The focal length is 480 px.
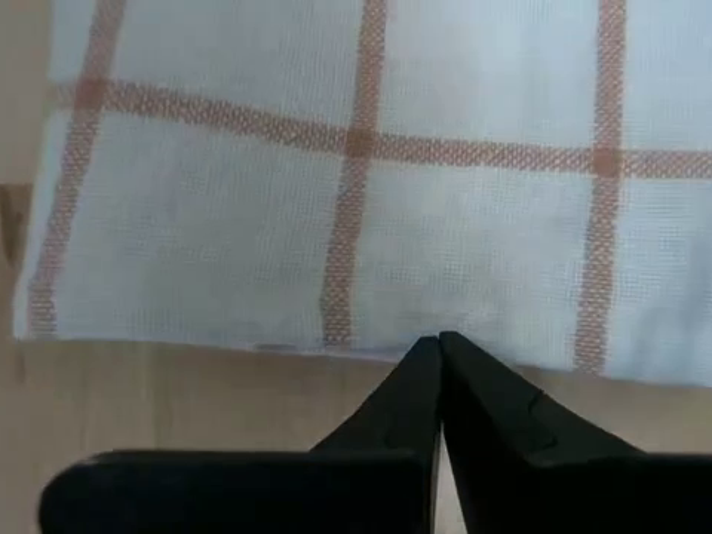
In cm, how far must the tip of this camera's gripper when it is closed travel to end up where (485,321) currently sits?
1.4

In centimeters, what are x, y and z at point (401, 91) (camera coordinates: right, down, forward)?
(1.1, -4.4, 11.9)

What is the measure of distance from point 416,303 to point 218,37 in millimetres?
81

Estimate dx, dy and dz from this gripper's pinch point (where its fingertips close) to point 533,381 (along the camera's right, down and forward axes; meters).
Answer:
(0.028, 0.011, 0.019)

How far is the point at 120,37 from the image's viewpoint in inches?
4.81

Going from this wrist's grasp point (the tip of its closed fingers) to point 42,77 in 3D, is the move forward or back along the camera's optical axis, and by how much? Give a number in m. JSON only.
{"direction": "forward", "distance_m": 0.024}

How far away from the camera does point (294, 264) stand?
0.385ft

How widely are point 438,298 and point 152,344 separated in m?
0.07

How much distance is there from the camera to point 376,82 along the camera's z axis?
12.0cm

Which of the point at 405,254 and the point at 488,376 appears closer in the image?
the point at 488,376

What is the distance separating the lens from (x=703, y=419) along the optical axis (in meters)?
0.13

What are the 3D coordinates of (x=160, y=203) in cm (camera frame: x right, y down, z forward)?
(-4.6, -1.5, 11.9)

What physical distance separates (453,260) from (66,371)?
0.10 meters

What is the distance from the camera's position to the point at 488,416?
2.65 inches

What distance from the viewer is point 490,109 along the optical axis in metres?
0.12

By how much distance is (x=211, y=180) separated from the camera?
4.69 inches

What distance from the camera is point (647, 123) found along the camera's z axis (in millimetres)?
112

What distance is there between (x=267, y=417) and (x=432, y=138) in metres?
0.08

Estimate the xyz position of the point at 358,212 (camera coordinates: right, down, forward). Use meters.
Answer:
(0.001, -0.013, 0.117)

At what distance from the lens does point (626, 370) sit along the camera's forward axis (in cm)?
10.9

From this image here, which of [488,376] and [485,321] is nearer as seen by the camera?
[488,376]

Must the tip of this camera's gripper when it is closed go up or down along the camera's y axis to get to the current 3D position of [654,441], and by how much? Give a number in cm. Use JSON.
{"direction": "down", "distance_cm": 3.0}

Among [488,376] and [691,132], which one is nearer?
[488,376]

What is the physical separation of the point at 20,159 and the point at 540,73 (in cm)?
13.4

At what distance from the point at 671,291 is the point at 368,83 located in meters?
0.09
